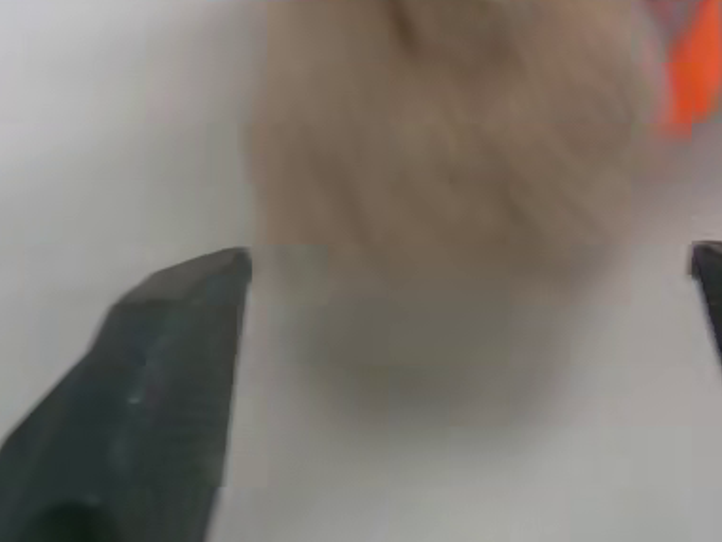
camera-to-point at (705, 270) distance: 9.8 centimetres
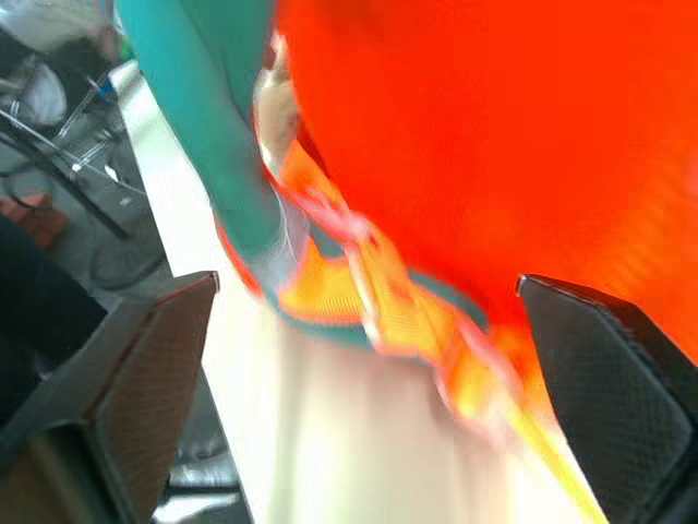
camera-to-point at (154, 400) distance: 6.9 centimetres
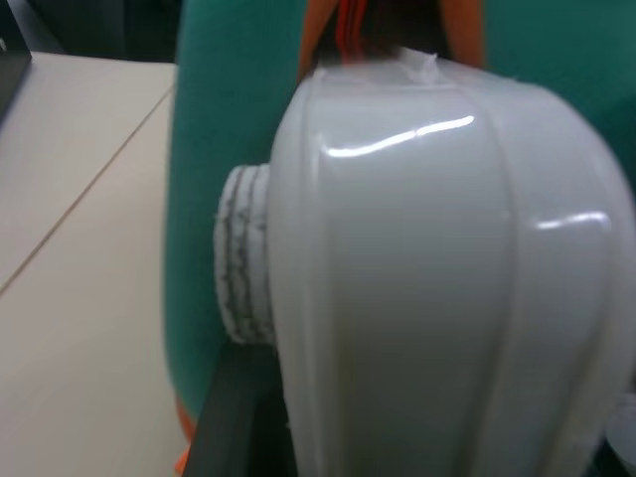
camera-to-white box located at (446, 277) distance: 5.2 centimetres
